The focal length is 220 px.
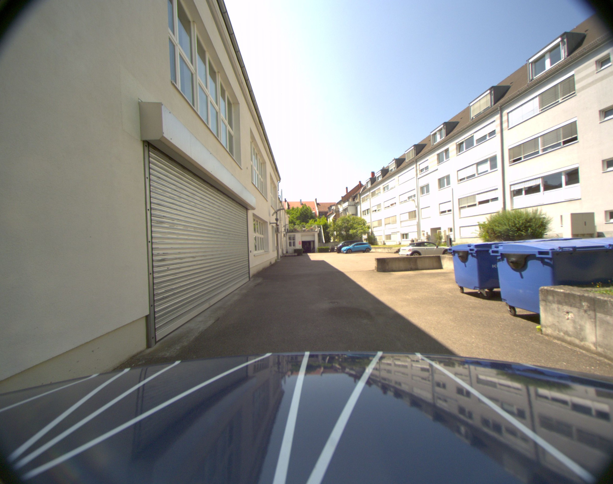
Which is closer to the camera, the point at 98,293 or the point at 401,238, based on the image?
the point at 98,293

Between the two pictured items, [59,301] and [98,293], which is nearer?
[59,301]

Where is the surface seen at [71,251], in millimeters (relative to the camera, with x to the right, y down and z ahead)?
(-2519, 70, 2297)

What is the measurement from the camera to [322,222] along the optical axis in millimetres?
50792

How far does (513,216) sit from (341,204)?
177ft

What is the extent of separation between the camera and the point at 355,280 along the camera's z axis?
9.00 metres

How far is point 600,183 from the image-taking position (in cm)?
1309

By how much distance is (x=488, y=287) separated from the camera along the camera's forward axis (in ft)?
16.1

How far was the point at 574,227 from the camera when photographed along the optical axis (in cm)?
983

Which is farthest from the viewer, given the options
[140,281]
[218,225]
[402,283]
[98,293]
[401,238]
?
[401,238]

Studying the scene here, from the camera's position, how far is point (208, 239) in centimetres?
552

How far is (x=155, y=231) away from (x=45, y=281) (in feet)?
5.42

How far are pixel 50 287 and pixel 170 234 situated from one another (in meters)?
1.99

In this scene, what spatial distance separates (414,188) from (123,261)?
34.3 metres

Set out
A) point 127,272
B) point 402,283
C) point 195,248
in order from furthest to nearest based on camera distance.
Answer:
point 402,283 > point 195,248 > point 127,272

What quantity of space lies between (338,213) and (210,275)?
64121mm

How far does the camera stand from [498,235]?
14.6 metres

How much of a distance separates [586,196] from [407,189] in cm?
1981

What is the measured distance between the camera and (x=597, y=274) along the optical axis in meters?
3.07

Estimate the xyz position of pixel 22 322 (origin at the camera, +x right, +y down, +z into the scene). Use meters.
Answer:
(-2.46, 0.68, 1.86)

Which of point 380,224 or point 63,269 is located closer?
point 63,269

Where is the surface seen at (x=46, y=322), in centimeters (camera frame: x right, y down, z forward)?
(-248, 74, 204)

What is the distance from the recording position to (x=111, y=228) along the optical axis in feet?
9.11
